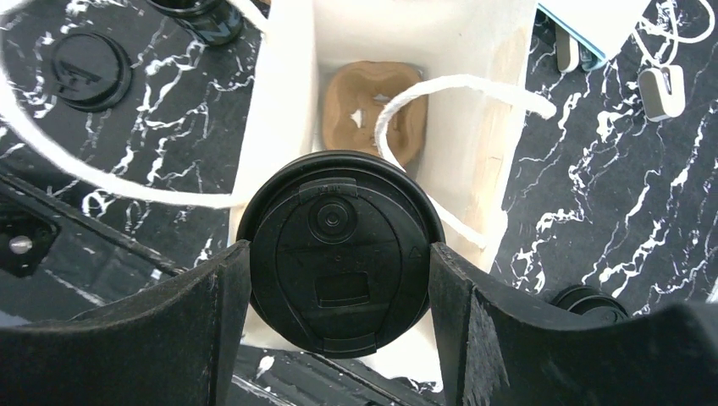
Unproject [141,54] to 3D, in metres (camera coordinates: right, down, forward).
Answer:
(-0.251, -0.175, 0.419)

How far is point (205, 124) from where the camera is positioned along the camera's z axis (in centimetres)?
42.5

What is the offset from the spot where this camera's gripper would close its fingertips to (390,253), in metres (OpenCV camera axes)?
(0.020, 0.000, -0.006)

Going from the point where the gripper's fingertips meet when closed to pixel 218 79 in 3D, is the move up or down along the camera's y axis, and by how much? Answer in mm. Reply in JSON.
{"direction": "up", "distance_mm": 166}

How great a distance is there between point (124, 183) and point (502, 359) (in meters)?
0.458

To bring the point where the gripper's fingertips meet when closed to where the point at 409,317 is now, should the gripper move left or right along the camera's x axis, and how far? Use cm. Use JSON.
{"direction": "right", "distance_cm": 2.8}

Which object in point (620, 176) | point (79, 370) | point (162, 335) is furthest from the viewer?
point (620, 176)

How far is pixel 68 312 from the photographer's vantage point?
41.2 centimetres

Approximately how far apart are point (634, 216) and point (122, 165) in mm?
633

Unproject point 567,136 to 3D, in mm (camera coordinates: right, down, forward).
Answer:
(263, -89, 462)

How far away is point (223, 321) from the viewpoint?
0.112 meters

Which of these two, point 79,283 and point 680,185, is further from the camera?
point 680,185

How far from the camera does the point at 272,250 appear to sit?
0.142 meters

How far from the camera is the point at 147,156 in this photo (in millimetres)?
420

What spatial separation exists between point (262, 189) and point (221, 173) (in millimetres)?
311

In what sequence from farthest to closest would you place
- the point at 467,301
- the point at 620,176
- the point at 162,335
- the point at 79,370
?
1. the point at 620,176
2. the point at 467,301
3. the point at 162,335
4. the point at 79,370

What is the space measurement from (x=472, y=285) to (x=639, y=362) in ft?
0.175

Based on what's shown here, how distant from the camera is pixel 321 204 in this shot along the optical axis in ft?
0.456

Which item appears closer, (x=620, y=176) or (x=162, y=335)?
(x=162, y=335)

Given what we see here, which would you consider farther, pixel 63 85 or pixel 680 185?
pixel 680 185

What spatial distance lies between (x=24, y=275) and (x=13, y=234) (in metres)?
0.047

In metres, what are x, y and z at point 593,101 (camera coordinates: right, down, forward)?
(0.299, -0.135, 0.464)

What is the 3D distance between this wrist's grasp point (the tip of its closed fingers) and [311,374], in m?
0.345

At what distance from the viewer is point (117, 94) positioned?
41.1 cm

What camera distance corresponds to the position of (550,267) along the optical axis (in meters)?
0.460

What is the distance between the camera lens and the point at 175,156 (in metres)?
0.422

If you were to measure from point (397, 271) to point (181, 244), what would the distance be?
1.171 ft
